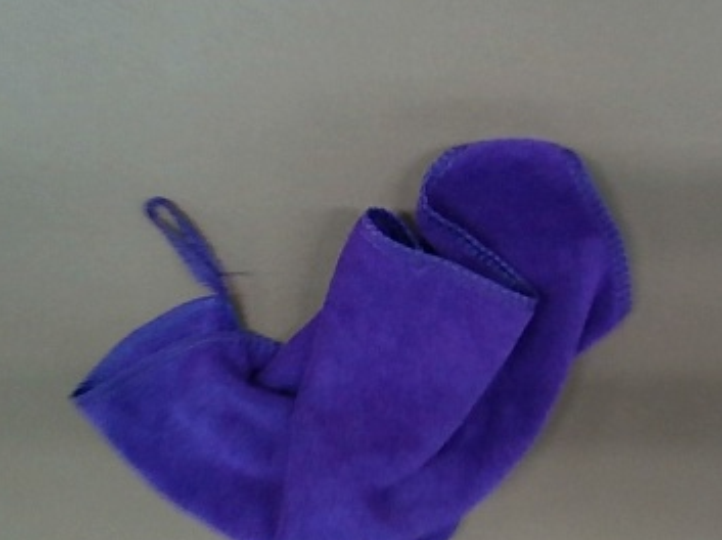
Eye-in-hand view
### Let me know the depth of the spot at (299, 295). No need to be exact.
I'd estimate 33 centimeters.

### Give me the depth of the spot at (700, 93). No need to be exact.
About 29 centimeters from the camera.

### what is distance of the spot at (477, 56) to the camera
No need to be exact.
Roughly 30 centimeters.

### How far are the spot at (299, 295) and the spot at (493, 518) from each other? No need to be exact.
It comes to 13 centimeters.

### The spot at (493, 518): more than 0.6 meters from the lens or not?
No.

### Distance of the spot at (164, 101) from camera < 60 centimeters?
Yes.

